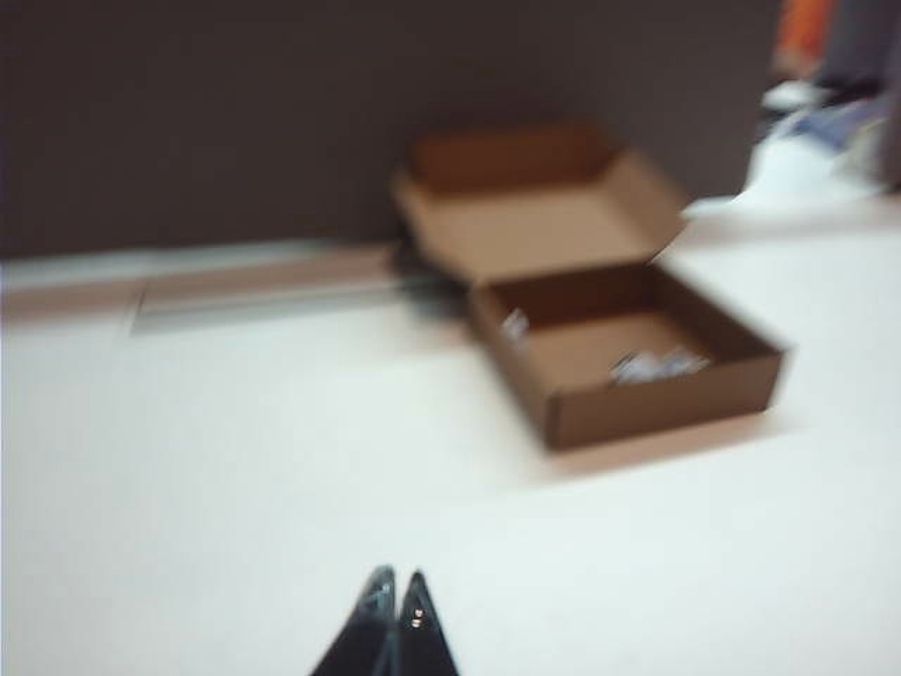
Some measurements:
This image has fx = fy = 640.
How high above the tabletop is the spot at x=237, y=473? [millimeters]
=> 0 mm
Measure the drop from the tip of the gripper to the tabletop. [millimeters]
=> 257 mm
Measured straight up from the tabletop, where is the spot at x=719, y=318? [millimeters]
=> 39 mm
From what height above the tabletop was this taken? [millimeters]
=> 340 mm
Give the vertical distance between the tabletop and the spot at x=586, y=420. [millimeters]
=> 30 mm
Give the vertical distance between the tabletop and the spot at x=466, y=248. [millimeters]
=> 65 mm
